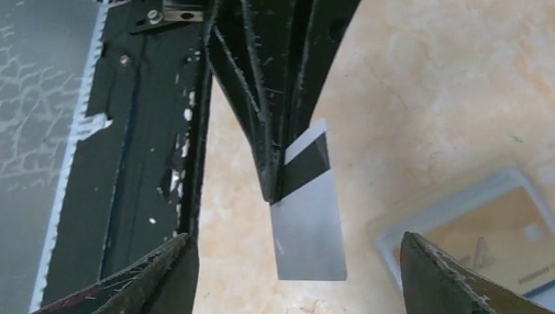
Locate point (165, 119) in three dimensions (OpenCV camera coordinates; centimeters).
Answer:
(-9.6, -3.2, 42.0)

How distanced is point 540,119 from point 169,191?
276 mm

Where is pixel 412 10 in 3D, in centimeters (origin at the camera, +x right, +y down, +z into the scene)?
(10.7, -11.5, 37.1)

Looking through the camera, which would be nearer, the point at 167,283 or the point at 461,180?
the point at 167,283

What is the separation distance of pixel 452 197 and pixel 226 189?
0.168m

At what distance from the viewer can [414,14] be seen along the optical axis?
36.8 centimetres

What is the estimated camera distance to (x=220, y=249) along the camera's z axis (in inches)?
13.68

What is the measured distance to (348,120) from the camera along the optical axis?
35.1cm

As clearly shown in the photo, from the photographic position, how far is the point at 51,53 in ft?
1.695

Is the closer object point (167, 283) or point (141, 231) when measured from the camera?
point (167, 283)

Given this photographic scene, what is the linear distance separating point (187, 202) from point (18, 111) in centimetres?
23.7

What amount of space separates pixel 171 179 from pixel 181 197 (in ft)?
0.063

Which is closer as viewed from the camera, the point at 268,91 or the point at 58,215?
the point at 268,91

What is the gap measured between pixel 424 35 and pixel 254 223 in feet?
0.624

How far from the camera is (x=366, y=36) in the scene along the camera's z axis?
377 millimetres

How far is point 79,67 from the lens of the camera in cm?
48.8

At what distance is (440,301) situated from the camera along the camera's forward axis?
0.336 ft

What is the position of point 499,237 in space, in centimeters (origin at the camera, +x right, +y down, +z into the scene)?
(12.6, 4.6, 25.9)

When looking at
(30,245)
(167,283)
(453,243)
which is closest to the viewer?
(167,283)

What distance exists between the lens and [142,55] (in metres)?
0.462

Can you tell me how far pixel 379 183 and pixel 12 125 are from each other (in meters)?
0.375

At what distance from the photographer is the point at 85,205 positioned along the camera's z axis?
40.7 centimetres

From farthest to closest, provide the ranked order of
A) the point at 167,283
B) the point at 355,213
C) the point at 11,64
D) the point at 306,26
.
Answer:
the point at 11,64 → the point at 355,213 → the point at 306,26 → the point at 167,283
